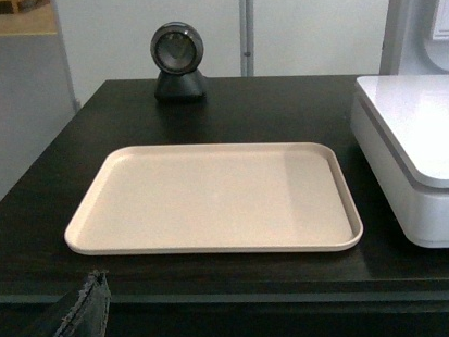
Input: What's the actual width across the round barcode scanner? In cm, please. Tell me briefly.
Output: 7.6 centimeters, roughly.
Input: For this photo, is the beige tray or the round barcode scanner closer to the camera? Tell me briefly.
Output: Should be the beige tray.
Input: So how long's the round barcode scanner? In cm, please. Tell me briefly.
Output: Estimated 13.2 centimeters.
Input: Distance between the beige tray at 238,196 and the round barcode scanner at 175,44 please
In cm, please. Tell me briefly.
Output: Somewhere around 35.6 centimeters.
